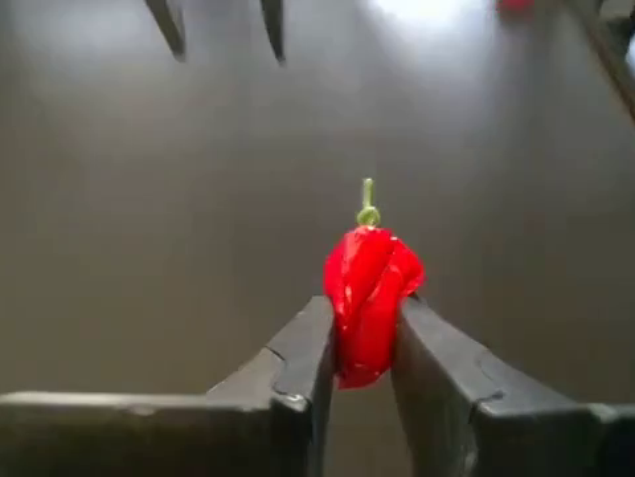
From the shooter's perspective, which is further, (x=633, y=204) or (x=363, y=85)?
(x=363, y=85)

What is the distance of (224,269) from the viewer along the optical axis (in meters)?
0.290

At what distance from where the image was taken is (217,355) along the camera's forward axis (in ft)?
0.856

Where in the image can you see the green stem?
[367, 206]

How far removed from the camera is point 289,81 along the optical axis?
0.381m

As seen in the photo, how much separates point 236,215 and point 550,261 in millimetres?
224

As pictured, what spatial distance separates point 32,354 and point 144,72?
0.256m

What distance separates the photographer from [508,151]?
1.130 feet

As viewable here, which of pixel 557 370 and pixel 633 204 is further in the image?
pixel 633 204

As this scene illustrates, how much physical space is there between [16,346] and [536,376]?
0.319 metres

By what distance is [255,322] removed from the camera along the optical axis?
0.272 meters

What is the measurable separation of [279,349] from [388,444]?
0.640 feet

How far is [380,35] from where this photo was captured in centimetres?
41.5

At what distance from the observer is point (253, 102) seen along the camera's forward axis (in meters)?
0.368

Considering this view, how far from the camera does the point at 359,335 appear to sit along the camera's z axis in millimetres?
94

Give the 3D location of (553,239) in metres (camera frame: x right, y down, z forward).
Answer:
(0.168, 0.001, 0.304)

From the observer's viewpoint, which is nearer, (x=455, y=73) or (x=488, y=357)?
(x=488, y=357)

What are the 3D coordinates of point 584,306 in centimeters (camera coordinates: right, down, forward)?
(17.5, 4.5, 28.0)
